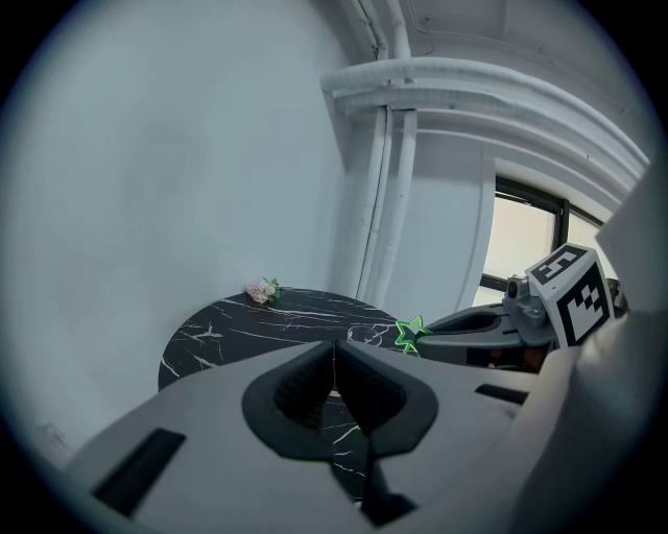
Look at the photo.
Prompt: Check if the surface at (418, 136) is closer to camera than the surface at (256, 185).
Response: no

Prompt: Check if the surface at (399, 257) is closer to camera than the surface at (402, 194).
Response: no

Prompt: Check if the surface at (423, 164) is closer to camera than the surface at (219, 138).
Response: no

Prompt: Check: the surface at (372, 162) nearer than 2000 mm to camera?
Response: yes

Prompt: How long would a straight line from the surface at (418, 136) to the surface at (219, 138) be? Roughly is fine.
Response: My estimate is 1353 mm.

